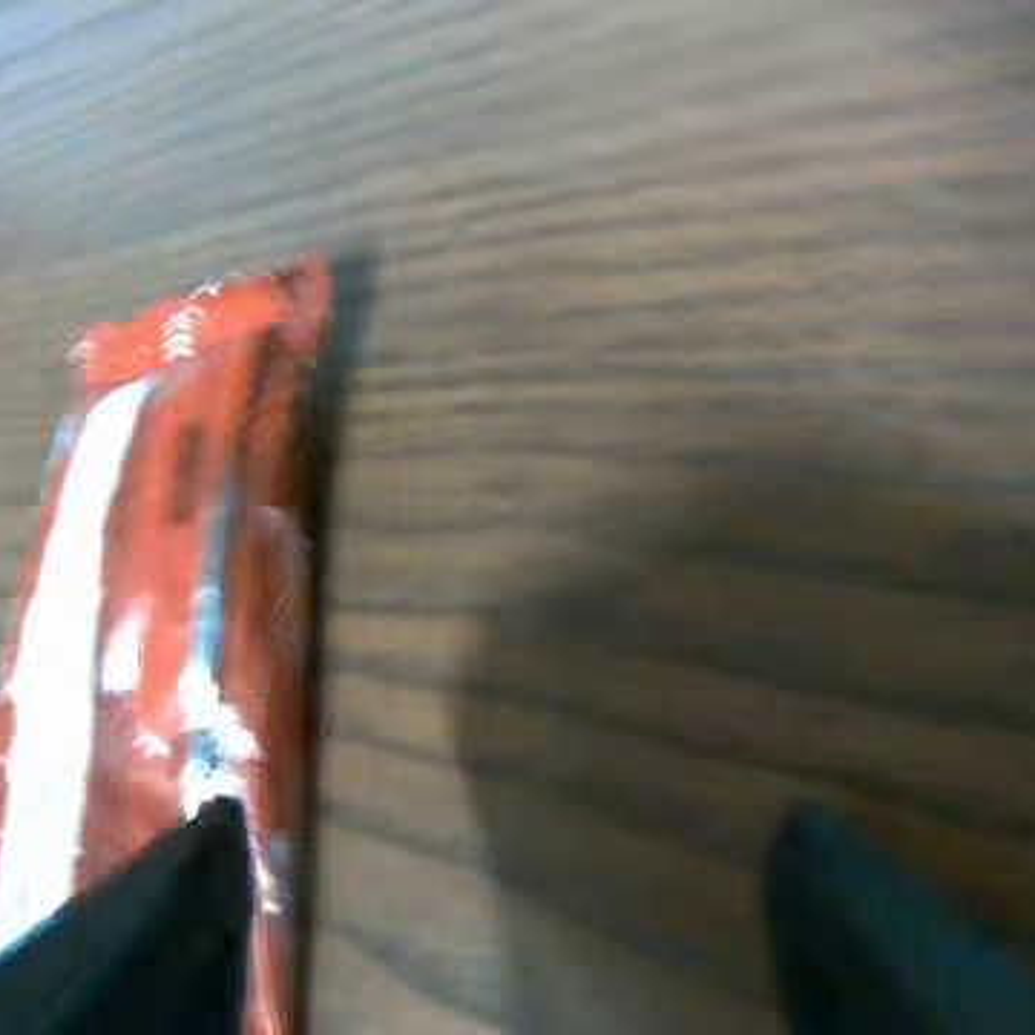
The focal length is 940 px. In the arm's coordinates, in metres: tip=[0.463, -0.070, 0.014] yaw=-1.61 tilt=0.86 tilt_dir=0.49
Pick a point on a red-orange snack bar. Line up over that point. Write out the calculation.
Red-orange snack bar: pixel (156, 633)
Spot straight below the gripper: (576, 838)
Gap right in the picture: about -0.053 m
Gap up in the picture: about 0.025 m
Picture right, in the arm's axes = (cos(yaw), sin(yaw)) = (cos(-1.61), sin(-1.61)) = (-0.039, -0.999)
Picture up, in the arm's axes = (-sin(yaw), cos(yaw)) = (0.999, -0.039)
Move = gap right * picture right + gap up * picture up = -0.053 * (-0.039, -0.999) + 0.025 * (0.999, -0.039) = (0.027, 0.052) m
New position = tip + move = (0.463, -0.070) + (0.027, 0.052) = (0.490, -0.018) m
Length of the move = sqrt(0.027^2 + 0.052^2) = 0.059 m
Lined up before moving (within 0.02 m)? 0.059 >= 0.02, so no
